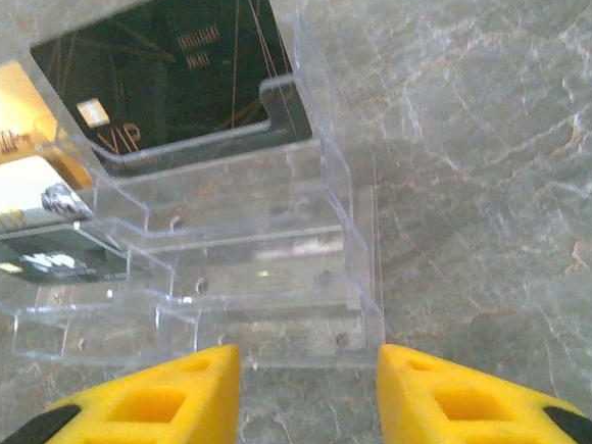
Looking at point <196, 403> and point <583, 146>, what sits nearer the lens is point <196, 403>.
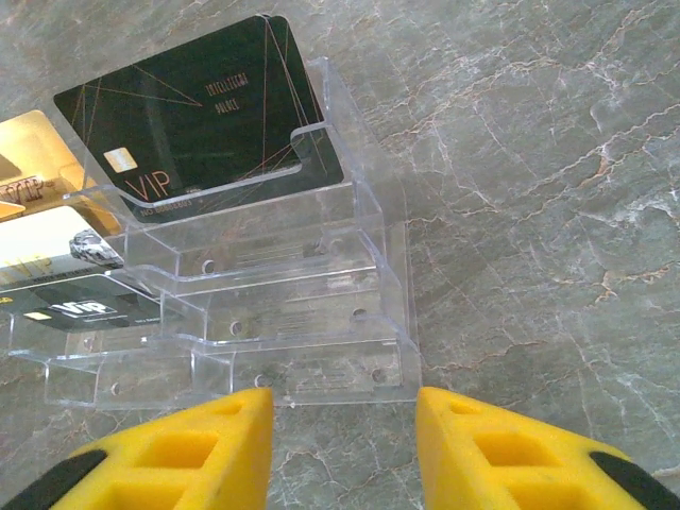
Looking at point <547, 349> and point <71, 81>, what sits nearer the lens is point <547, 349>.
